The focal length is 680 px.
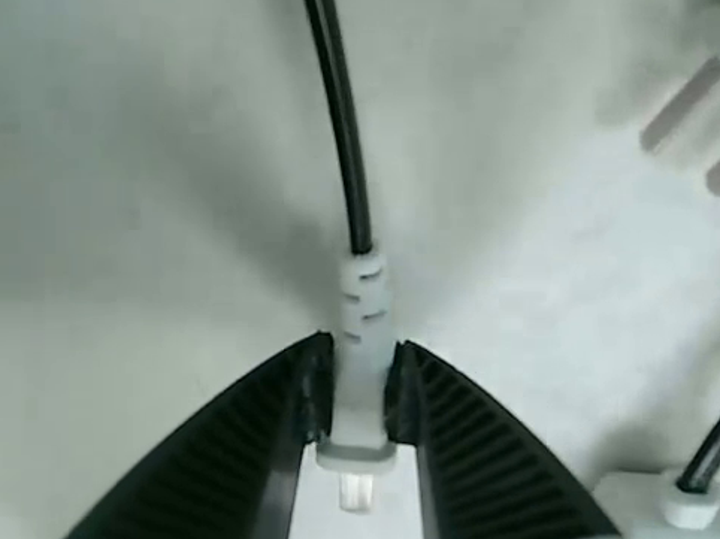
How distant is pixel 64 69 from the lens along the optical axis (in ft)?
0.35

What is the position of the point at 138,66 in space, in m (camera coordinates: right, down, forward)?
(-0.034, -0.031, 0.104)

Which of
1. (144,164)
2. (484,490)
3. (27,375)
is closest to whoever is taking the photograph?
(484,490)

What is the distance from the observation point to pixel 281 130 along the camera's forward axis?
0.11 meters

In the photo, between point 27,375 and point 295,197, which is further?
point 27,375

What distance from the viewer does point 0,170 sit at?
0.12 m

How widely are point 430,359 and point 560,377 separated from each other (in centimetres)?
3.1

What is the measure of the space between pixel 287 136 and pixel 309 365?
1.52 inches

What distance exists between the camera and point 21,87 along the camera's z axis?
0.353 feet

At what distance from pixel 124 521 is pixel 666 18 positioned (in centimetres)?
9.8

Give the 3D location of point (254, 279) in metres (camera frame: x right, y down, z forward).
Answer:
(-0.020, 0.002, 0.126)

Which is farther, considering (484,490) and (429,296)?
(429,296)

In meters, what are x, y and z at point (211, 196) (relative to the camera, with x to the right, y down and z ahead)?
(-0.025, -0.013, 0.116)

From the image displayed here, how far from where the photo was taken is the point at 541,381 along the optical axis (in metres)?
0.14

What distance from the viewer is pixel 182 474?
9.4cm

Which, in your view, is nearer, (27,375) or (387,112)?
(387,112)

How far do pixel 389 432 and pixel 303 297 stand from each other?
2.9 centimetres

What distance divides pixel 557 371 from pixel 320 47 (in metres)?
0.08

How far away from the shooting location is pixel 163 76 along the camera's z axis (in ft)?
0.34

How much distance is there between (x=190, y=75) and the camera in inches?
4.11

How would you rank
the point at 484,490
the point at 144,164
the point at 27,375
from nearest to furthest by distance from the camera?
the point at 484,490
the point at 144,164
the point at 27,375

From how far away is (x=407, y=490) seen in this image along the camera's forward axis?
0.16 metres

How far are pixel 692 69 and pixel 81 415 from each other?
0.446 feet
